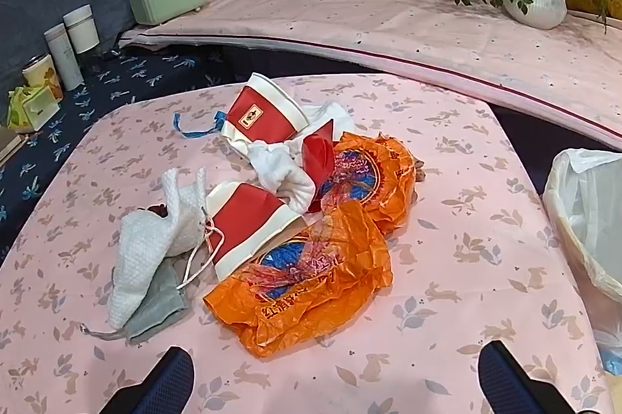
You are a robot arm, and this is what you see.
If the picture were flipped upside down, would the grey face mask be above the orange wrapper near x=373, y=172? yes
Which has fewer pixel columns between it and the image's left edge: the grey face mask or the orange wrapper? the grey face mask
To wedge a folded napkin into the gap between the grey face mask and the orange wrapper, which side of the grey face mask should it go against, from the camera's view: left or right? right
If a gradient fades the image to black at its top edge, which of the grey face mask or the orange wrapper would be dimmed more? the orange wrapper
